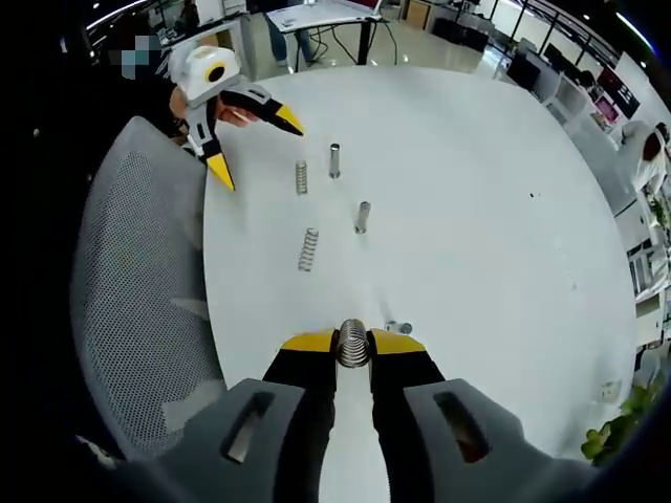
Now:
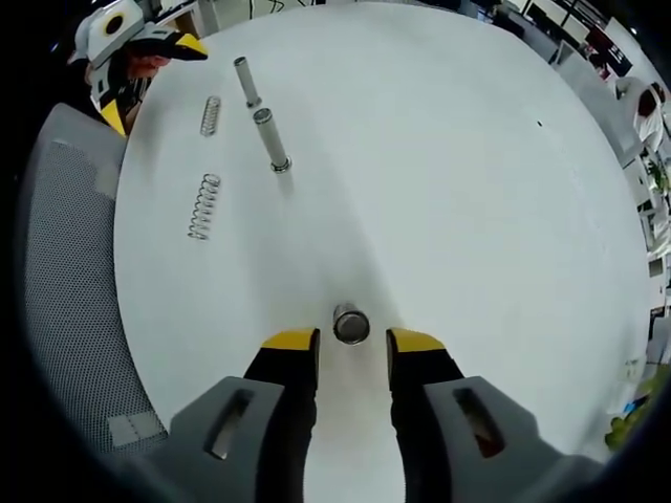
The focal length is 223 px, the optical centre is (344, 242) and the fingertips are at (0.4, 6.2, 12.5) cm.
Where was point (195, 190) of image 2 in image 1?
[298, 237]
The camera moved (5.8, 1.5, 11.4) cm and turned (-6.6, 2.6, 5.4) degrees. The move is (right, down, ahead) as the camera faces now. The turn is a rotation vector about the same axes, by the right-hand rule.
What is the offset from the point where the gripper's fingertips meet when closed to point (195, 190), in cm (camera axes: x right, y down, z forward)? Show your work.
Same point in image 1: (298, 237)
Lens distortion: too large to triangulate
Depth by eye ≈ 16.1 cm
Right of the camera ≈ -13.1 cm
Down from the camera ≈ -4.6 cm
Offset = (right, down, depth) - fingertips = (-13.1, -4.6, 16.1) - (0.4, 6.2, 12.5) = (-13.5, -10.8, 3.6) cm
Between the fingers? no
